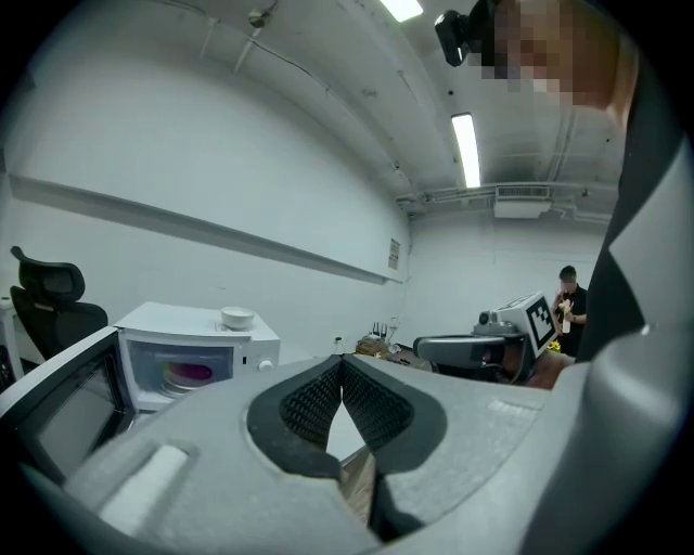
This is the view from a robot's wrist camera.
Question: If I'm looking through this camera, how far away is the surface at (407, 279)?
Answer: 3.56 m.

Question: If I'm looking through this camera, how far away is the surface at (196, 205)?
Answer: 0.92 m.

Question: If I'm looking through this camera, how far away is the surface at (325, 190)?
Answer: 1.79 m.

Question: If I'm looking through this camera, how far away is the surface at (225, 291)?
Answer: 1.24 m.

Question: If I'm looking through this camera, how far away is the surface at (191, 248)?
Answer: 1.02 m.

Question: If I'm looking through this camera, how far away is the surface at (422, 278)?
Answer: 3.33 m.

